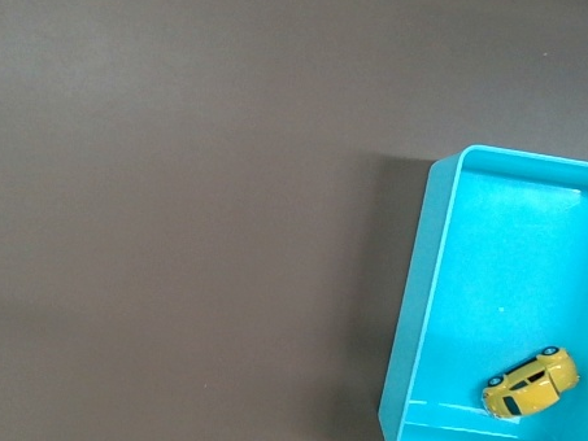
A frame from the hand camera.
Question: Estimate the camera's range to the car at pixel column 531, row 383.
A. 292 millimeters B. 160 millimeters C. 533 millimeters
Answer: C.

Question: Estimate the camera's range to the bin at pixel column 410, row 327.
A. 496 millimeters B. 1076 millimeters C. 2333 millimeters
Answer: A.

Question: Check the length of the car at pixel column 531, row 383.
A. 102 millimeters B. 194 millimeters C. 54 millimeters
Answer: A.

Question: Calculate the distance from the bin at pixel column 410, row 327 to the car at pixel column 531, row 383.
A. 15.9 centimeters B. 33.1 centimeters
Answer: A.

